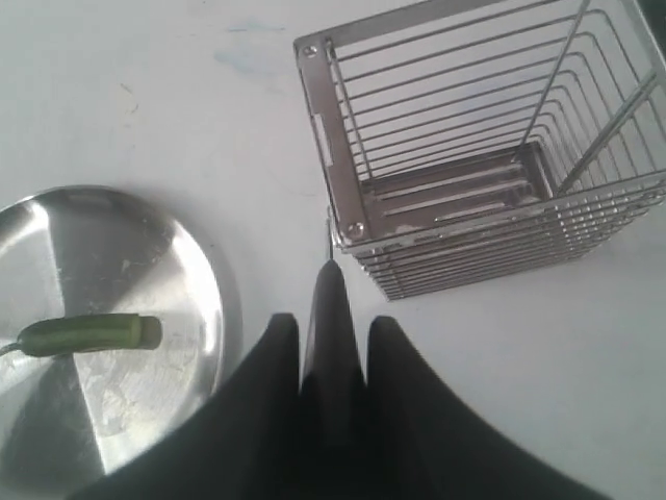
At which pixel can you see the holder, and how far away, in m? (Use 'NOT_FOUND' if it's out of view.)
(479, 156), 0.43 meters
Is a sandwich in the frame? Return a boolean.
false
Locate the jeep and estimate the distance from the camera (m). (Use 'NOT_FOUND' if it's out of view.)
NOT_FOUND
